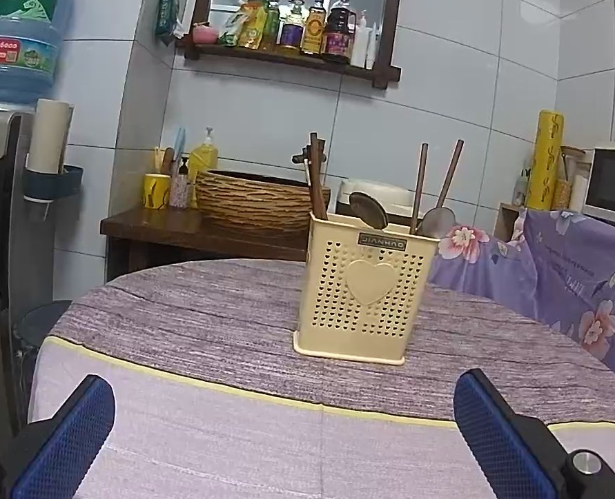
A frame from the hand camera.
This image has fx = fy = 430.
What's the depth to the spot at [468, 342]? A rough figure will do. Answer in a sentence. It's roughly 0.6 meters from the lens.
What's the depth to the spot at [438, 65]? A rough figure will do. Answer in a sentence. It's roughly 1.4 meters from the lens.
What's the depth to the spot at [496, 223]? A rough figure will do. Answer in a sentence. It's roughly 1.5 meters from the lens.
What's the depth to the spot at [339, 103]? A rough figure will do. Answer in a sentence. It's roughly 1.4 meters from the lens.
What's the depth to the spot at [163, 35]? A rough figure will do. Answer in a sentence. It's roughly 1.1 meters from the lens.
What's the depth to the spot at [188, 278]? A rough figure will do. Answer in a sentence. It's roughly 0.6 meters from the lens.
